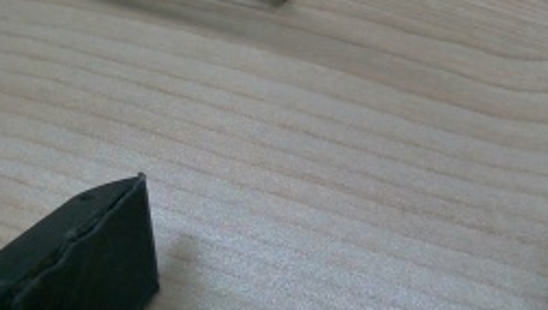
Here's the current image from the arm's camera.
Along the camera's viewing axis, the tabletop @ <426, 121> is 109 mm out.
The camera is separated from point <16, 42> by 136 mm.
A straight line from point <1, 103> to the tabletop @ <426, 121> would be 104 mm long.
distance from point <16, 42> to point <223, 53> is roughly 56 mm
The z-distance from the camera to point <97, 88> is 125 mm.
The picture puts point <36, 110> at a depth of 125 mm.
